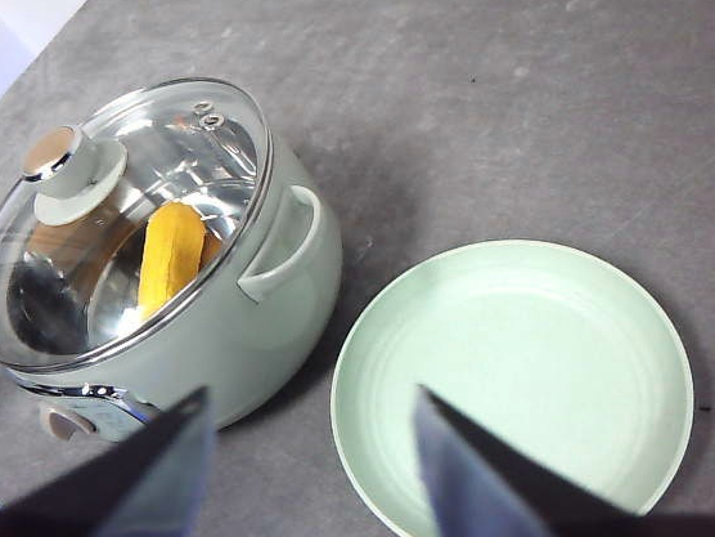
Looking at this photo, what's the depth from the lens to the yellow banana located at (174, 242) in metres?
0.433 m.
